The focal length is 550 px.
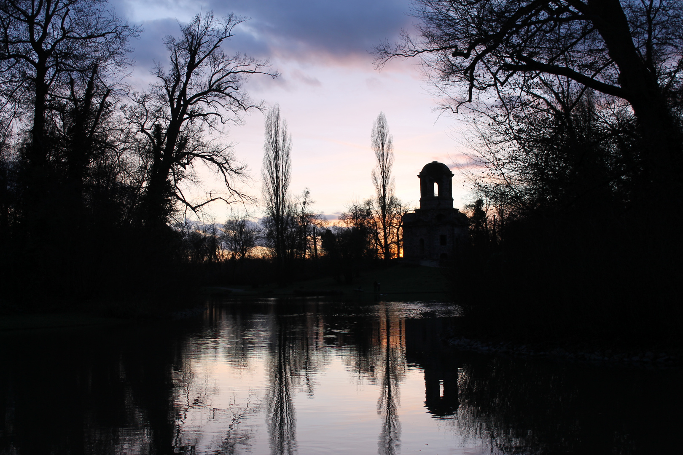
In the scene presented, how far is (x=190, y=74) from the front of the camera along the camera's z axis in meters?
27.8

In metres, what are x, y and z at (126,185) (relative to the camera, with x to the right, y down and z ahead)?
(-9.00, -1.77, 22.81)

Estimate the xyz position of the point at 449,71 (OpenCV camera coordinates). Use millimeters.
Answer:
(2586, -3735, 13039)

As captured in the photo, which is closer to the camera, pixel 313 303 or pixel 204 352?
pixel 204 352

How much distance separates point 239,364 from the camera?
10.7 m

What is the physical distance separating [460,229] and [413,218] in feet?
18.9

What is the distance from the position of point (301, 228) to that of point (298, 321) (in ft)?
168

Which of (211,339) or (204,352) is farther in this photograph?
(211,339)

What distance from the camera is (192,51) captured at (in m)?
27.5

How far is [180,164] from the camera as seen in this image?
26172mm

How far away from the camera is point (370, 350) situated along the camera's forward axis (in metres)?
12.6

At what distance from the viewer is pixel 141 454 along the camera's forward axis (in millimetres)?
5246

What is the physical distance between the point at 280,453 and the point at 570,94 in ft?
42.5

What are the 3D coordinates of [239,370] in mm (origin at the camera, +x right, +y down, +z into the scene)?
(-1869, 2627, 10008)

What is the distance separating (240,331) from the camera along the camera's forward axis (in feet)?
56.5

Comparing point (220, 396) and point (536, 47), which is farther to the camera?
point (536, 47)

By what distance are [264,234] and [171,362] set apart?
60308 millimetres

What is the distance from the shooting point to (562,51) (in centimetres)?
1229

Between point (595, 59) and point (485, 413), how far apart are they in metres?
9.73

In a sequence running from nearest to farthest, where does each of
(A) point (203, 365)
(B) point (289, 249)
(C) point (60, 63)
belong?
1. (A) point (203, 365)
2. (C) point (60, 63)
3. (B) point (289, 249)

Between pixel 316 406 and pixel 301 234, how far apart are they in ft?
213

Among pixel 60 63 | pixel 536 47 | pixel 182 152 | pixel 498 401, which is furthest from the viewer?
pixel 182 152

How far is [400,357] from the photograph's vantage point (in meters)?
11.5
